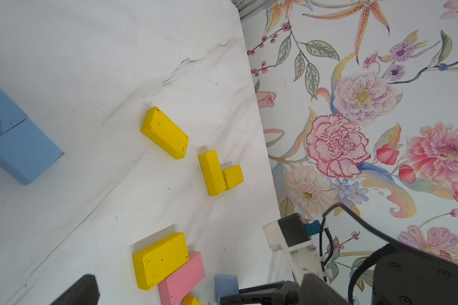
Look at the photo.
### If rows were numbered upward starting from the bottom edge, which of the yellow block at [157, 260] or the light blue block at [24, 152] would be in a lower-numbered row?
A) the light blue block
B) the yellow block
B) the yellow block

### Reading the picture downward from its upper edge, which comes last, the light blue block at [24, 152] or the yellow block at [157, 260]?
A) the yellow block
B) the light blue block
A) the yellow block

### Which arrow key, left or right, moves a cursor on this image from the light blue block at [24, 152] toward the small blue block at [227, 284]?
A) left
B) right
B) right

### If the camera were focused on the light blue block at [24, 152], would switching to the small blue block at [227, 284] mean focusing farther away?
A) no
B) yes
B) yes

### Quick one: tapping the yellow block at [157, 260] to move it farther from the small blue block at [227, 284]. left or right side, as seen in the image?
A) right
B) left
A) right

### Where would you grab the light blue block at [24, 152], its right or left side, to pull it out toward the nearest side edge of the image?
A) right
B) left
B) left

